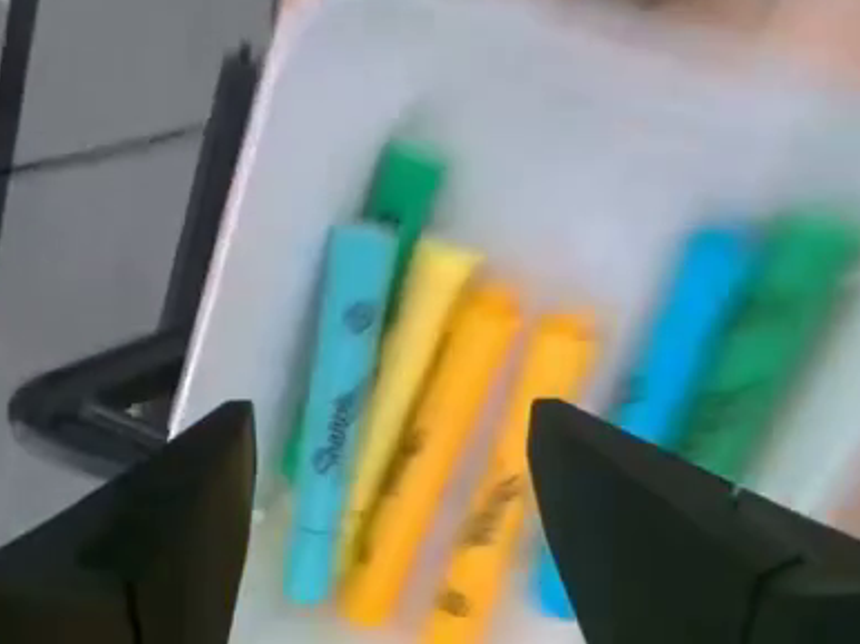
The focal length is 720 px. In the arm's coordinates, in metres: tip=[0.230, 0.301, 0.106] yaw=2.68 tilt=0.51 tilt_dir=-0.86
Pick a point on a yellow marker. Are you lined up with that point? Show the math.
Yellow marker: pixel (484, 328)
Going straight down, the gripper lands at: (538, 331)
Error right in the image ≈ -0.015 m
Error up in the image ≈ 0.000 m
Image right, in the arm's axes = (cos(yaw), sin(yaw)) = (cos(2.68), sin(2.68)) = (-0.895, 0.445)
Image up, in the arm's axes = (-sin(yaw), cos(yaw)) = (-0.445, -0.895)
Move = error right * image right + error up * image up = -0.015 * (-0.895, 0.445) + 0.000 * (-0.445, -0.895) = (0.013, -0.007) m
New position = tip + move = (0.230, 0.301) + (0.013, -0.007) = (0.243, 0.294) m
Distance to move = sqrt(0.013^2 + (-0.007)^2) = 0.015 m
Lined up (within 0.02 m)? 0.015 < 0.02, so yes
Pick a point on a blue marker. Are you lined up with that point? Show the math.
Blue marker: pixel (359, 241)
Going straight down, the gripper lands at: (538, 331)
Error right in the image ≈ -0.042 m
Error up in the image ≈ 0.025 m
Image right, in the arm's axes = (cos(yaw), sin(yaw)) = (cos(2.68), sin(2.68)) = (-0.895, 0.445)
Image up, in the arm's axes = (-sin(yaw), cos(yaw)) = (-0.445, -0.895)
Move = error right * image right + error up * image up = -0.042 * (-0.895, 0.445) + 0.025 * (-0.445, -0.895) = (0.026, -0.041) m
New position = tip + move = (0.230, 0.301) + (0.026, -0.041) = (0.256, 0.260) m
Distance to move = sqrt(0.026^2 + (-0.041)^2) = 0.049 m
Lined up (within 0.02 m)? 0.049 >= 0.02, so no
